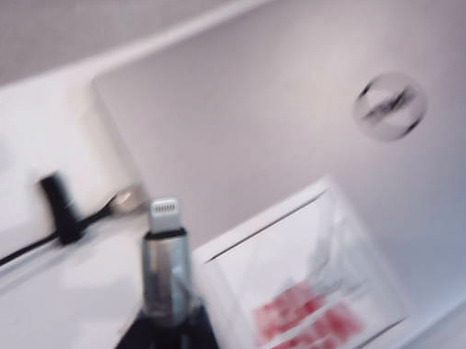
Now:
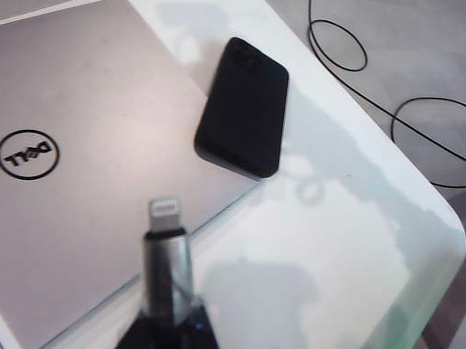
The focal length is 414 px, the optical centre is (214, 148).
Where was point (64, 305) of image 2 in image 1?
[461, 276]
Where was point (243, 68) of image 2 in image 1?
out of view
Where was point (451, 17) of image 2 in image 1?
out of view
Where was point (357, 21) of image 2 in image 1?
out of view
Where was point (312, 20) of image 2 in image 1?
out of view
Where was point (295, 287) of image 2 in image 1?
out of view
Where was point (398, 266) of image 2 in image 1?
out of view
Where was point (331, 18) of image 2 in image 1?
out of view
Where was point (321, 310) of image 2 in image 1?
out of view
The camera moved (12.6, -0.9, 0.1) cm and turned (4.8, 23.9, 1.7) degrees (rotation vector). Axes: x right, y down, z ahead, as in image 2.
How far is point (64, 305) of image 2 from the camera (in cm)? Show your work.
Match in image 1: (461, 276)
Lens distortion: small
Corrected for the turn = (461, 276) rotated by (-4.8, -23.9, -1.7) degrees = (271, 290)
Parallax in x = 271 - 64 = 207 px
Pixels from centre = 271 - 214 = 57 px
Depth = (focal length * move right - pixels from centre * move ahead) / parallax = (414 * 12.6 - 57 * 0.1) / 207 = (5216.4 - 5.7) / 207 = 5210.7 / 207 = 25.2 cm
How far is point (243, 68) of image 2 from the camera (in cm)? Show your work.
Match in image 1: out of view, so can't triangulate
Depth ≈ 42.6 cm
